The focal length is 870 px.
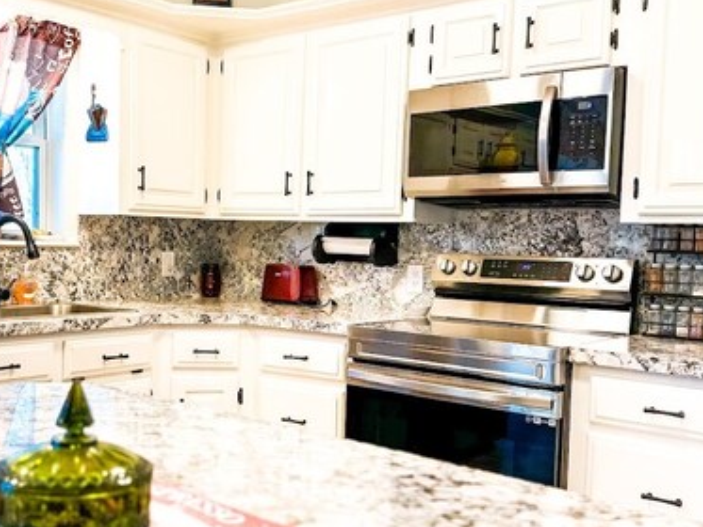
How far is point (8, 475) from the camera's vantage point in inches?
31.6

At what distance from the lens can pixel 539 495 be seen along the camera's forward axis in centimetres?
112

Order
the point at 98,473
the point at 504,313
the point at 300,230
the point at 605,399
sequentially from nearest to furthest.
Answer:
the point at 98,473 → the point at 605,399 → the point at 504,313 → the point at 300,230

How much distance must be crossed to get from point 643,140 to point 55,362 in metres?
2.17

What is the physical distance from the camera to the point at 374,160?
11.9 feet

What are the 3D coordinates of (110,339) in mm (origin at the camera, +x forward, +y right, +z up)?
(3228, -917, -290)

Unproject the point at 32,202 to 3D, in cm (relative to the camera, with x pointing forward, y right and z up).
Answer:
(390, -147, 28)

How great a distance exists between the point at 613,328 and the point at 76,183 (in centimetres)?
238

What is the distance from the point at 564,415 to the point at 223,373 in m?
1.42

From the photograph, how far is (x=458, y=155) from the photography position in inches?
133

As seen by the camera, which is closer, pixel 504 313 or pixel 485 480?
pixel 485 480

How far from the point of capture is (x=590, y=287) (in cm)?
331

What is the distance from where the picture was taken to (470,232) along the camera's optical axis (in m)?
3.70

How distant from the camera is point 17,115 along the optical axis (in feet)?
11.8

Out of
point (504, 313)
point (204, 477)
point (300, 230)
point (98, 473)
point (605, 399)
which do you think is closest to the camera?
point (98, 473)

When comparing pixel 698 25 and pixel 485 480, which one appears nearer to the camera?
pixel 485 480

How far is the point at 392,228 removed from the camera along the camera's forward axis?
3869 mm

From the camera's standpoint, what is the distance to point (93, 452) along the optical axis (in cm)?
83

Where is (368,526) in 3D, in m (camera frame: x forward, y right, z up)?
(0.96, 0.02, -0.29)

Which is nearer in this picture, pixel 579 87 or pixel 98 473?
pixel 98 473

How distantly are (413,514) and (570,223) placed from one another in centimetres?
262

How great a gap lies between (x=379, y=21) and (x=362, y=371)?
57.0 inches

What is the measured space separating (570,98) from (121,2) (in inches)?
73.3
